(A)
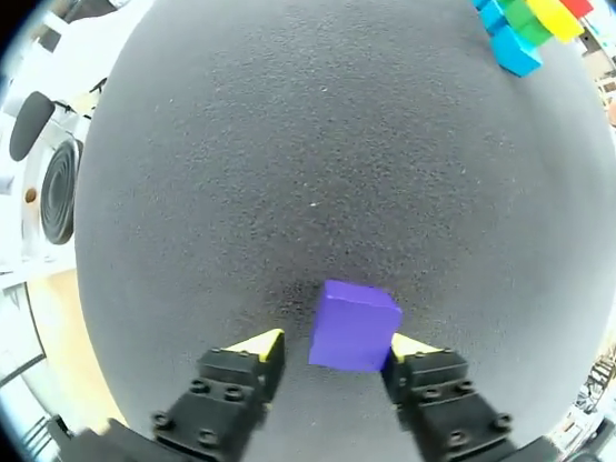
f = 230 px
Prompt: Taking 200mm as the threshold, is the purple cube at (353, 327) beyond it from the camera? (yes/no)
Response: No

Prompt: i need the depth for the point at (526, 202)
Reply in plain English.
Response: The distance from the camera to the point at (526, 202) comes out to 107mm.

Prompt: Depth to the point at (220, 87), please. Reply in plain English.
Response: From where the picture was taken, the point at (220, 87) is about 111mm away.

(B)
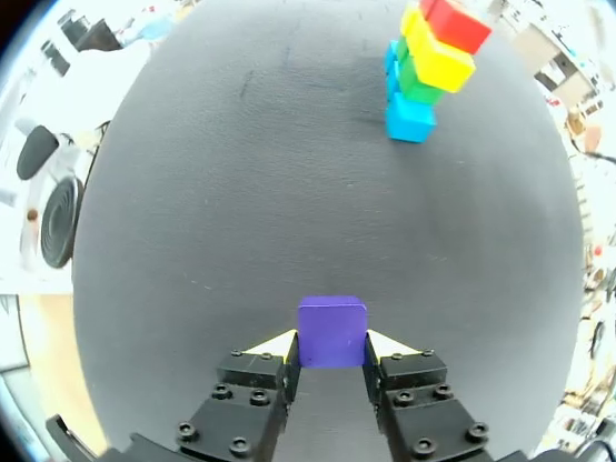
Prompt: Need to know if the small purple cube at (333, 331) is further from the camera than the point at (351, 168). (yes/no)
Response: No

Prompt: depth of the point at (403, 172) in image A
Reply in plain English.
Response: Looking through the camera, the point at (403, 172) in image A is about 110mm away.

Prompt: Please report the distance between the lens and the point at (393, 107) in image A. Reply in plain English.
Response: The depth of the point at (393, 107) in image A is 109mm.

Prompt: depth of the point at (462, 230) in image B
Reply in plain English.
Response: The image puts the point at (462, 230) in image B at a depth of 168mm.

